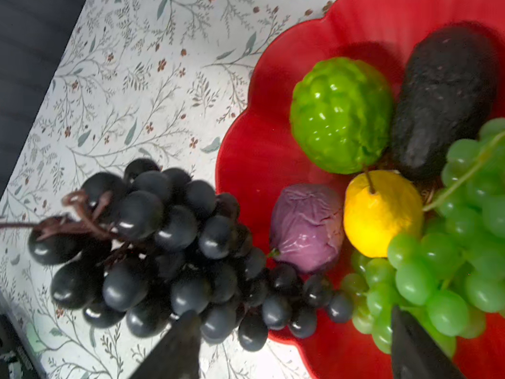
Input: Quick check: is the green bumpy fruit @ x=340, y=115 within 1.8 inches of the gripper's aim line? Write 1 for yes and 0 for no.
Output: 1
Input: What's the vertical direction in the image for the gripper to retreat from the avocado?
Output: down
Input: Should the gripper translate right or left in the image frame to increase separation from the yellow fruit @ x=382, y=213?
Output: left
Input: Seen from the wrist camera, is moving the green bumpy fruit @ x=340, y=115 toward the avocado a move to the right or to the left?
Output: right
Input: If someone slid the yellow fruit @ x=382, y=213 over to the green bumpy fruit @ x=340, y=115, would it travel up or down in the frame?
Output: up
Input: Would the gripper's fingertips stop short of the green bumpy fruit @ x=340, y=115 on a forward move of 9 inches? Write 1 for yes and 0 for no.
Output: 0
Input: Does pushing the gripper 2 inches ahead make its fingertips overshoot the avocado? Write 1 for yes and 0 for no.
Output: 0
